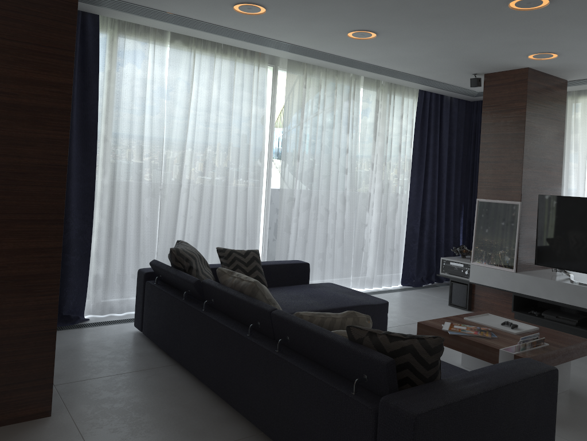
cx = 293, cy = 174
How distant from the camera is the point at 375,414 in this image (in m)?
1.91

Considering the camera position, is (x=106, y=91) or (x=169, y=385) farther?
(x=106, y=91)

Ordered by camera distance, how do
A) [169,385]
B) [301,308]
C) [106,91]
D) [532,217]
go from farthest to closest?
[532,217] > [106,91] > [301,308] > [169,385]

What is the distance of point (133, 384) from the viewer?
305cm

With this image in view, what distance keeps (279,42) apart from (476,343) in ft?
9.96

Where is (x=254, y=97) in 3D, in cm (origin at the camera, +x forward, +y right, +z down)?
(523, -40, -80)

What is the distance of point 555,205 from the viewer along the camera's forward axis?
16.1 ft

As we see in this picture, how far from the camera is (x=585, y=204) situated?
15.4 feet

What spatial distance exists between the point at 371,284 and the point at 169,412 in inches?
151

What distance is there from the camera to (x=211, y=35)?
15.2 feet

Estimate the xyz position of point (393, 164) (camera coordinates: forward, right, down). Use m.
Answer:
(6.41, 1.27, -0.14)

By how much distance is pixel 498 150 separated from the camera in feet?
17.3

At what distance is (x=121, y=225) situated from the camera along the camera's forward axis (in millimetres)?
4475

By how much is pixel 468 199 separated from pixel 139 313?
4.90 m

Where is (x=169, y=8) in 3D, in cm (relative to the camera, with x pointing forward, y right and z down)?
(394, -96, -129)

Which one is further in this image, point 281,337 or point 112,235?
point 112,235

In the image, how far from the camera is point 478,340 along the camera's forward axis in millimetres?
3220

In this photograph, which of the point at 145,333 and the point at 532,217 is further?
the point at 532,217

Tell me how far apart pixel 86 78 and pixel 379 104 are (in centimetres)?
343

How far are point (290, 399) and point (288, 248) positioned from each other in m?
3.10

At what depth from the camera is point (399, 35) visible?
4.27m

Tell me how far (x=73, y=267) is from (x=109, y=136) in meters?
1.14

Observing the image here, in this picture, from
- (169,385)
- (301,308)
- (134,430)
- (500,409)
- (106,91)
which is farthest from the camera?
(106,91)
